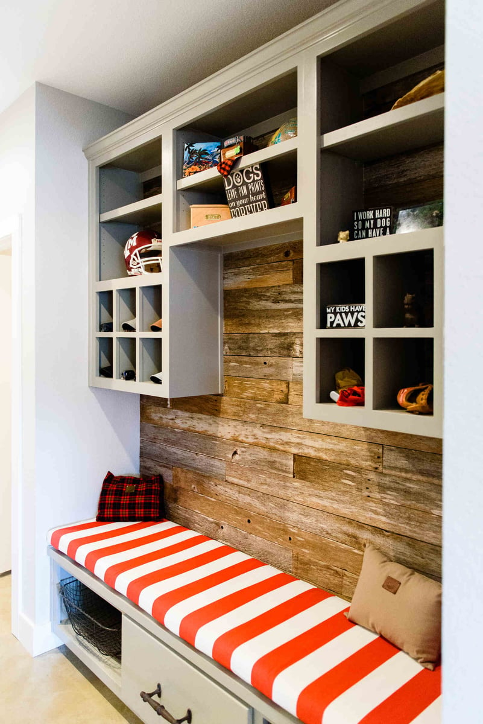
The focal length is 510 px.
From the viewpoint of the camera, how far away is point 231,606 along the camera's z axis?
169 cm

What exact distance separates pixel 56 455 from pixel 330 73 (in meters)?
2.02

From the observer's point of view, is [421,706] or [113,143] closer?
[421,706]

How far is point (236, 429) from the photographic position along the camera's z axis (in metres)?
2.23

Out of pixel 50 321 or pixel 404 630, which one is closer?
pixel 404 630

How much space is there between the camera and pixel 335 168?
160 cm

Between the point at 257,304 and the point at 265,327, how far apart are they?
0.11m

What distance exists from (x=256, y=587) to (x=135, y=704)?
627 mm

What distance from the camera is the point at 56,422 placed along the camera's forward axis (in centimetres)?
249

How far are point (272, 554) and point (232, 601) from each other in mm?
383

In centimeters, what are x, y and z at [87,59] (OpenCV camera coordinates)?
(-66, -130, 218)

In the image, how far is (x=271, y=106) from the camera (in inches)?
75.8

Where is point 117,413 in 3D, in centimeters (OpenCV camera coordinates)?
(-67, 28, 274)

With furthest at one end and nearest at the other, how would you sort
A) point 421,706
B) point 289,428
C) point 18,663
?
point 18,663 → point 289,428 → point 421,706

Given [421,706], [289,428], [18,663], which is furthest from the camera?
[18,663]

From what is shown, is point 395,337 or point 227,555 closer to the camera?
point 395,337

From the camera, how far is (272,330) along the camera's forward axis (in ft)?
6.76

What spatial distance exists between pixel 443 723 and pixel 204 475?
1.90m

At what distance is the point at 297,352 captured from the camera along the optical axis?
196 centimetres

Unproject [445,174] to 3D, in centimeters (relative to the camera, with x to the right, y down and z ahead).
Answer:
(22, -20, 54)

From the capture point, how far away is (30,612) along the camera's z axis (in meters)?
2.47

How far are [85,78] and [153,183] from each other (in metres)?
0.57

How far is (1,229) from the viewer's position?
8.71ft
